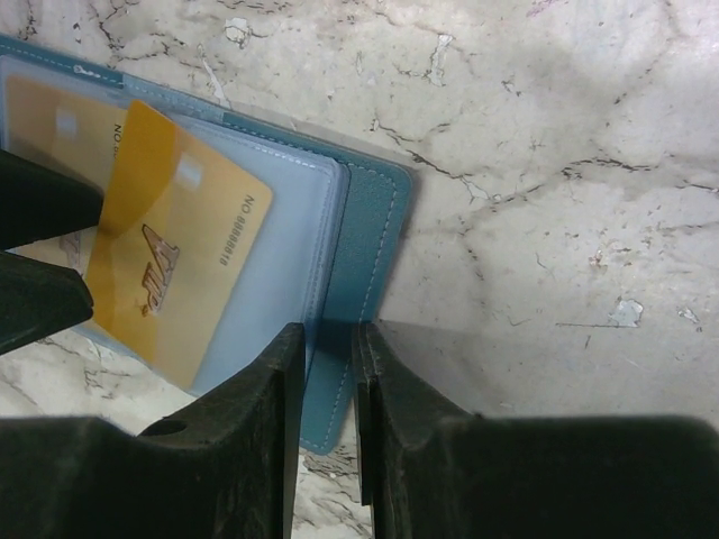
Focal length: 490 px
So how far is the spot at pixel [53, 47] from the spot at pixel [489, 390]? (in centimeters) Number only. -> 18.0
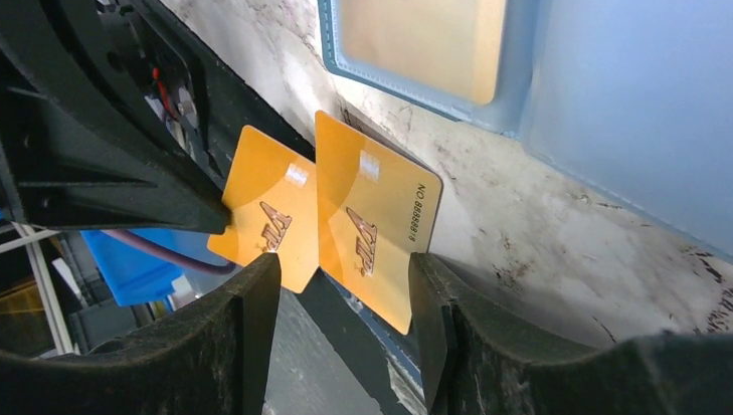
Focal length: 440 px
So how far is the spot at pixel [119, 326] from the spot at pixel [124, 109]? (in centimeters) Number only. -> 200.6
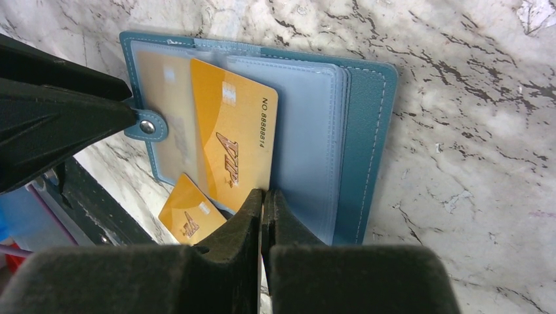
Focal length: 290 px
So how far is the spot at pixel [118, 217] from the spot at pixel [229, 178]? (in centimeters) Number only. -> 20.8
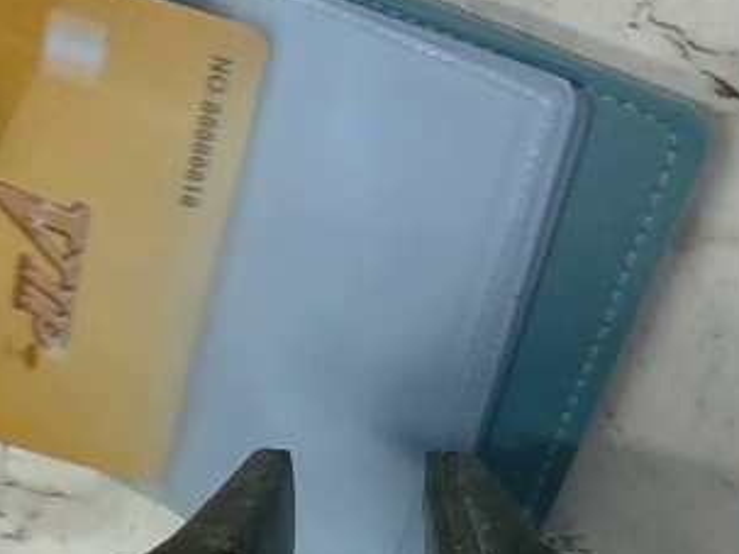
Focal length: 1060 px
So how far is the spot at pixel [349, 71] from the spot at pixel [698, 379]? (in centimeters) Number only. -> 6.7
